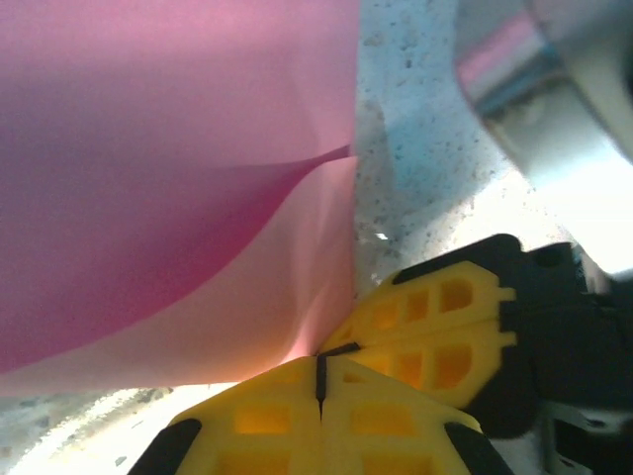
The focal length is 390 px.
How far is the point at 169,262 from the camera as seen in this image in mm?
77

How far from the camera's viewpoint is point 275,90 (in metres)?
0.08

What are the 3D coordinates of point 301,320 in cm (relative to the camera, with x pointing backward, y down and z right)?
(-11.0, 2.4, -0.4)

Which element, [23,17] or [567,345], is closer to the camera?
[23,17]

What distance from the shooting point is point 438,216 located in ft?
0.46

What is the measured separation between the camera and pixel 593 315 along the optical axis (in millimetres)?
73

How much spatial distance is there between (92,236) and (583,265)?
0.10m

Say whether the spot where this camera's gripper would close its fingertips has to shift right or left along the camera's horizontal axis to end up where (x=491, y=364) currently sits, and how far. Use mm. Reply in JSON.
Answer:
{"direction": "right", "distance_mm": 35}

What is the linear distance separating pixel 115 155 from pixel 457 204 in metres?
0.12

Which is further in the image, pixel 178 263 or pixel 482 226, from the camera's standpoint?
pixel 482 226

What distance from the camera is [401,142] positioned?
0.364 feet

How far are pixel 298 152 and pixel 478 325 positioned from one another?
57 mm

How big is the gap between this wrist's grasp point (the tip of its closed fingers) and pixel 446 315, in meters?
0.03

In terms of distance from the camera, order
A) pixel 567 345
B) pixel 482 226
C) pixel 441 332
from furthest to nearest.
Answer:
pixel 482 226
pixel 441 332
pixel 567 345

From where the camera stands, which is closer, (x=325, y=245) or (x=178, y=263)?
(x=178, y=263)

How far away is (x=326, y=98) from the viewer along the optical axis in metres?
0.09

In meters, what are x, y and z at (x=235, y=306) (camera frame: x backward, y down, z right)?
(-0.092, 0.017, -0.019)

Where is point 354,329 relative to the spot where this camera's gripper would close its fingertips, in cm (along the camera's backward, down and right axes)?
(-2.4, -0.6, 1.0)

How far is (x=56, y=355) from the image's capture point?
0.231ft

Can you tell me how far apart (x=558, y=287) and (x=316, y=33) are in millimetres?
75

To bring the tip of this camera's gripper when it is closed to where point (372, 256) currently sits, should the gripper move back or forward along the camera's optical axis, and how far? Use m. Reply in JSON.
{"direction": "forward", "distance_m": 0.031}

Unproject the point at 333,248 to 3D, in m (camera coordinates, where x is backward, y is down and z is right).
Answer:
(-0.108, 0.003, 0.005)

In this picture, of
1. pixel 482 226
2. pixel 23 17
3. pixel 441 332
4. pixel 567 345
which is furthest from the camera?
pixel 482 226

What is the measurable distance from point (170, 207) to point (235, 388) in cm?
3.7

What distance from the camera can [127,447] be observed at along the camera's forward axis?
9.0 cm

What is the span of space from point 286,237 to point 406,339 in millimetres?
40

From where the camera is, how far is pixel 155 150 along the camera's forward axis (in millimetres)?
68
